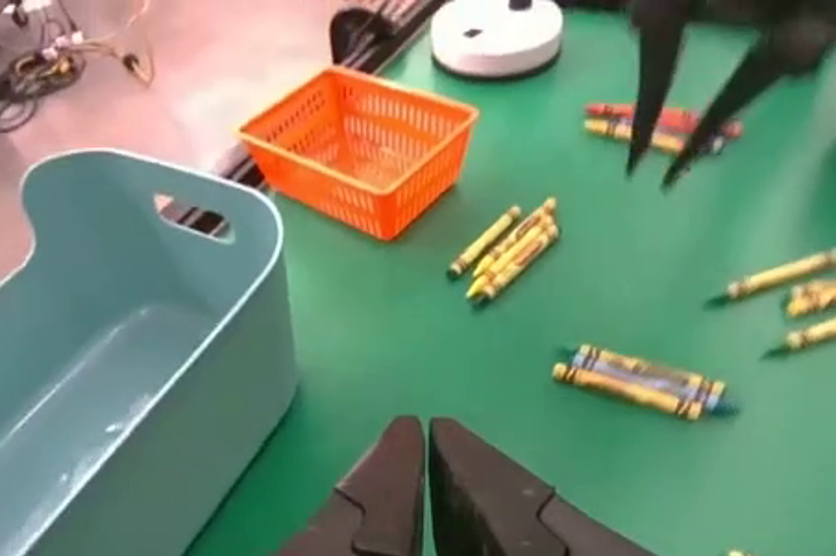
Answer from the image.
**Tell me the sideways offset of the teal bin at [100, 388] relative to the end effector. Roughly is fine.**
Best guess: 7 in to the left.

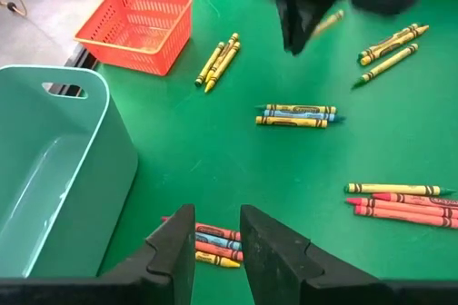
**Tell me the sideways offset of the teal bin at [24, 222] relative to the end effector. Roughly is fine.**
Best guess: 9 in to the left.

